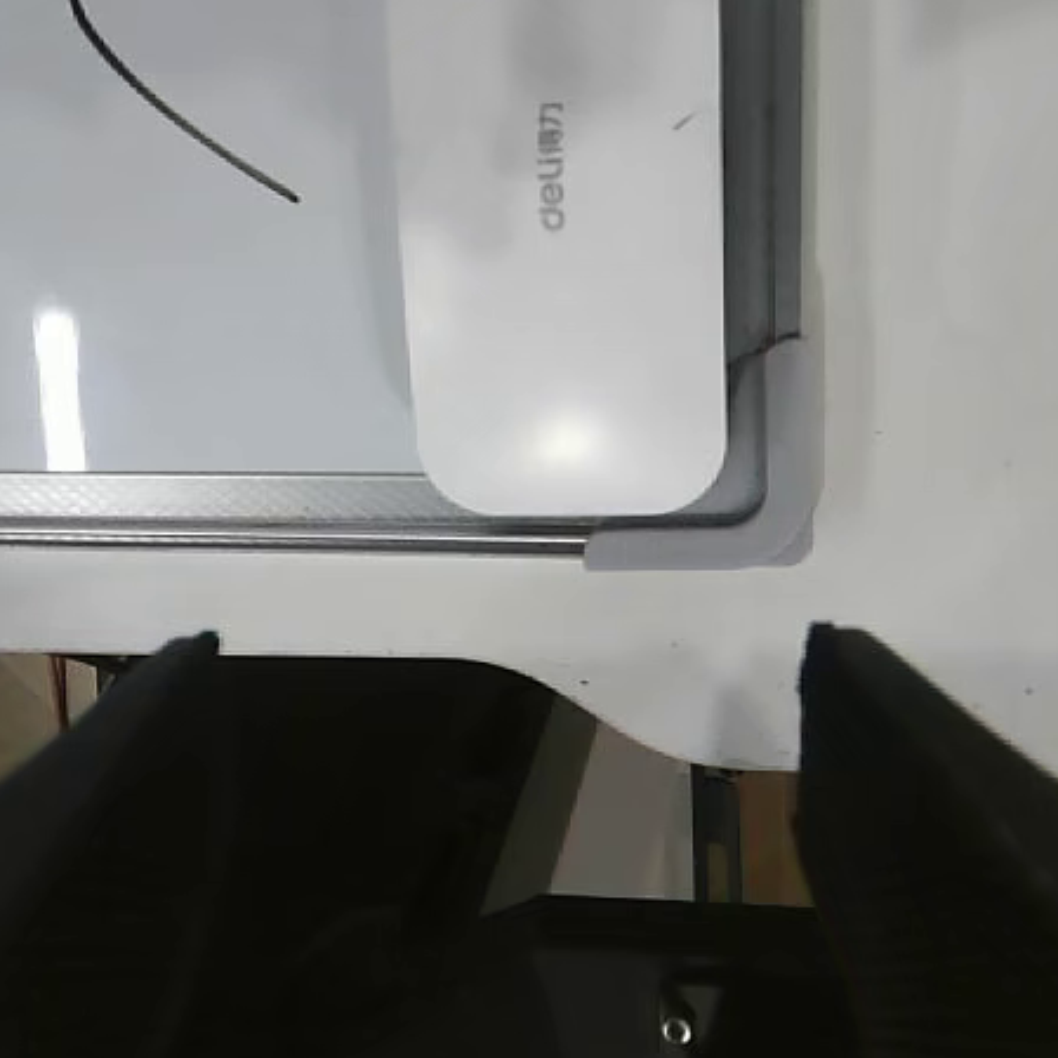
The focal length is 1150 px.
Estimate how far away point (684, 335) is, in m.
0.209
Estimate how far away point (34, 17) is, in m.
0.253
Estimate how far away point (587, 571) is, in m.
0.261
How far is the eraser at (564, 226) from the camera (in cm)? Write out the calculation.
Physical size ≈ 5.8 cm
Edges: (400, 229), (722, 225)
Size in pixels = √((722 − 400)² + (229 − 225)²) = 322 px
Distance = focal length × physical size ÷ size in pixels = 1150 × 5.8 ÷ 322 = 20.7 cm
